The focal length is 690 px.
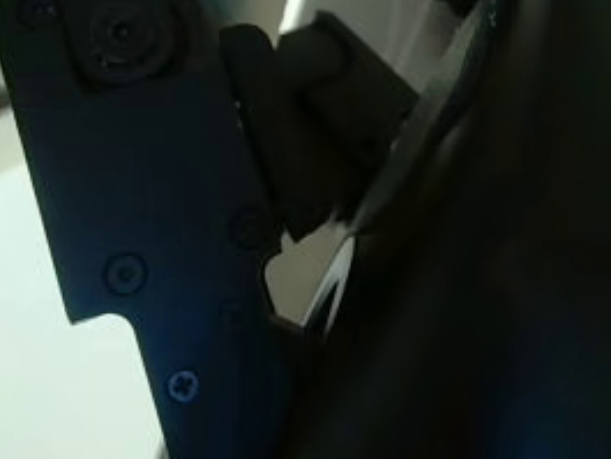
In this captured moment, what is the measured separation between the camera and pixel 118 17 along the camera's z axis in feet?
0.238

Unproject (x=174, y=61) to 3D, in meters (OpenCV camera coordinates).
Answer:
(-0.014, -0.018, 0.074)

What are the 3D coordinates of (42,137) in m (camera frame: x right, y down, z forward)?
(-0.028, -0.010, 0.073)

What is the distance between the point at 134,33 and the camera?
7.3 cm

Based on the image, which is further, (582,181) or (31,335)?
(31,335)

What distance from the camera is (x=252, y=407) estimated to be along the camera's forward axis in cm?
7.5

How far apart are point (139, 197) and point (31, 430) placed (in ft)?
1.504

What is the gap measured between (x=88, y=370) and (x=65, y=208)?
46.4 cm

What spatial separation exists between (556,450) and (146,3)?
5.7cm

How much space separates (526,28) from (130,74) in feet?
0.136

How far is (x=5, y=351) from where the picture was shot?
43.0 centimetres

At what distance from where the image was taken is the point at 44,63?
0.073 m

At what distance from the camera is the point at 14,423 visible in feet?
1.529

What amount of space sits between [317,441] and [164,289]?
22mm

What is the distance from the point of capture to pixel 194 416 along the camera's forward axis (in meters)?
0.075

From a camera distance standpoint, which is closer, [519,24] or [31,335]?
[519,24]

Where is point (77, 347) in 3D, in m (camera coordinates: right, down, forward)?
(-0.152, 0.076, 0.488)

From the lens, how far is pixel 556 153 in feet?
0.196

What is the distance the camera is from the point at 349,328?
2.65 inches

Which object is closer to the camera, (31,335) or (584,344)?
(584,344)
